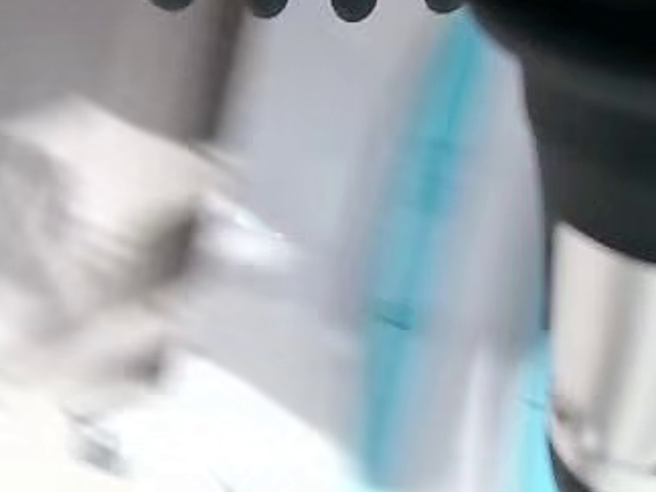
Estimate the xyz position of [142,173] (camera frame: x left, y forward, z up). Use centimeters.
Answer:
(20.4, 67.0, 8.1)

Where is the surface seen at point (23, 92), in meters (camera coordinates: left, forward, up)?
(0.300, 0.597, 0.152)

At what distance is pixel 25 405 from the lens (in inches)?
24.70

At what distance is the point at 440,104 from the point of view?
39.9 centimetres

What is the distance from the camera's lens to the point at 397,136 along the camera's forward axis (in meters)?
0.430

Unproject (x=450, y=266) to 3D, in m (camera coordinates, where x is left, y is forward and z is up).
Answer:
(-0.074, 0.378, -0.012)

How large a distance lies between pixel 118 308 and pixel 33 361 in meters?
0.096

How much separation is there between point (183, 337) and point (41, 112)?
278 millimetres

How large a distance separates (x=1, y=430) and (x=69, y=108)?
32.8cm

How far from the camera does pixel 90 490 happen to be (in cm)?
67.6

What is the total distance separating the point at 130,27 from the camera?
0.648m

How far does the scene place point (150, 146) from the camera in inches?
26.47

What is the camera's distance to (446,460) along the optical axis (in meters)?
0.369

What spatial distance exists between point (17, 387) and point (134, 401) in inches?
4.78

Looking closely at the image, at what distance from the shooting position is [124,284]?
669mm

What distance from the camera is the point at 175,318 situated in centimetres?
69.6

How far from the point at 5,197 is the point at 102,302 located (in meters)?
0.145

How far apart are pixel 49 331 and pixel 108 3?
34.5 centimetres
